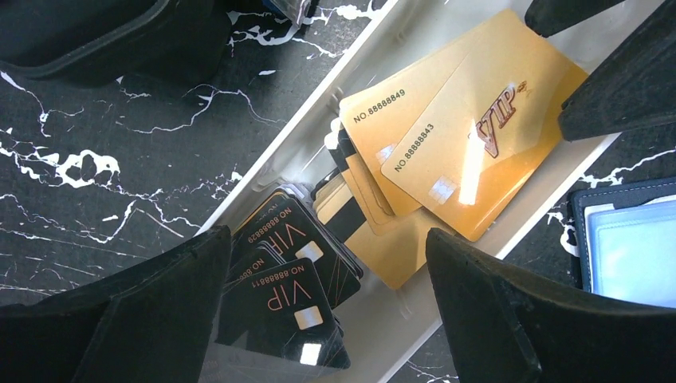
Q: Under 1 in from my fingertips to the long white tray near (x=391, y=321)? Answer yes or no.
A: no
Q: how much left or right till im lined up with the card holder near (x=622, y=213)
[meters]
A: right 0.172 m
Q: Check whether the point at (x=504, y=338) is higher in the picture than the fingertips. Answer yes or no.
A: no
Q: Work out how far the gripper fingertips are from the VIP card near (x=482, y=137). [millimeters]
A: 80 mm
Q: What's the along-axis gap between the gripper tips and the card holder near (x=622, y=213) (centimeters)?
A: 3.7 cm
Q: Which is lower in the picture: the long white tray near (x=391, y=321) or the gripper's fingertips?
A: the long white tray near (x=391, y=321)
